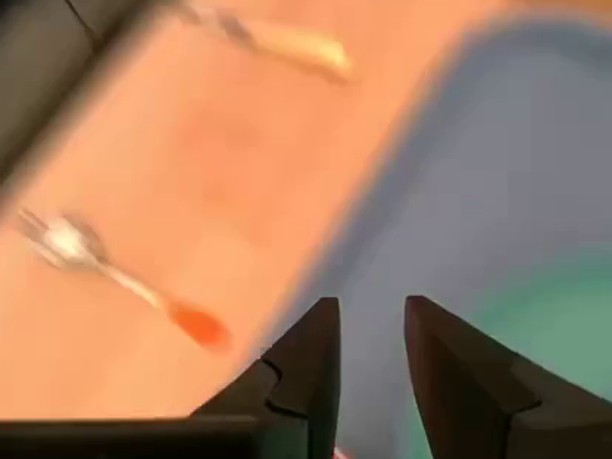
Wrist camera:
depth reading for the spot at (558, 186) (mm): 331
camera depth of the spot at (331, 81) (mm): 413
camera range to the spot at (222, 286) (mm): 356
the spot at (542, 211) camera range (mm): 327
